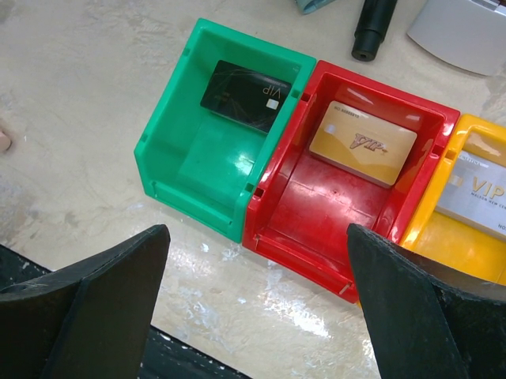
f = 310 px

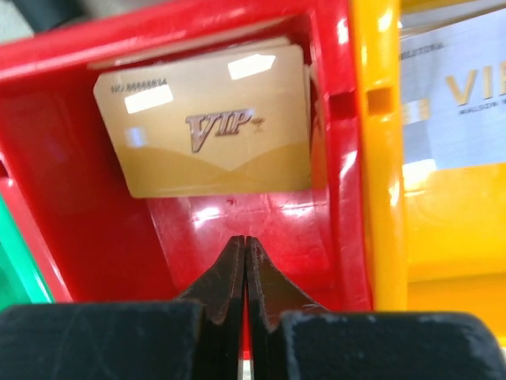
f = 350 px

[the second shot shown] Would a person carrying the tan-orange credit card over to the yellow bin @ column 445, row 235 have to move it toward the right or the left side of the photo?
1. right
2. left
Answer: 1
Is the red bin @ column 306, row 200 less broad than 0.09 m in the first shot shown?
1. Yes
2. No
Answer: 2
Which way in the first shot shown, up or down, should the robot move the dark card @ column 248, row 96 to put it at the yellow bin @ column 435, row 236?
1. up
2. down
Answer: 2
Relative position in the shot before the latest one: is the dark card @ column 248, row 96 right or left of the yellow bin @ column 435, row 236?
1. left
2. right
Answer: 1
